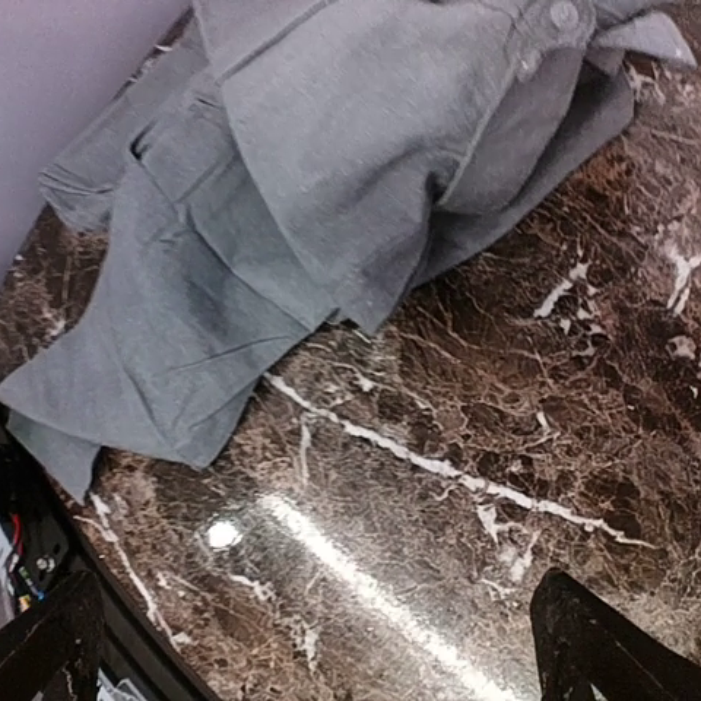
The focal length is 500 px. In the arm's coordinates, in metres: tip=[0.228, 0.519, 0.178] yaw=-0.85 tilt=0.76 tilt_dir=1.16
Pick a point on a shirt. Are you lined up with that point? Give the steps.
Shirt: pixel (303, 192)
Going straight down, the gripper lands at: (439, 519)
Error right in the image ~ -0.037 m
Error up in the image ~ 0.141 m
Image right, in the arm's axes = (cos(yaw), sin(yaw)) = (cos(-0.85), sin(-0.85)) = (0.660, -0.751)
Image up, in the arm's axes = (-sin(yaw), cos(yaw)) = (0.751, 0.660)
Move = error right * image right + error up * image up = -0.037 * (0.660, -0.751) + 0.141 * (0.751, 0.660) = (0.081, 0.121) m
New position = tip + move = (0.228, 0.519) + (0.081, 0.121) = (0.309, 0.640) m
Length of the move = sqrt(0.081**2 + 0.121**2) = 0.146 m
Lined up (within 0.02 m)? 0.146 >= 0.02, so no
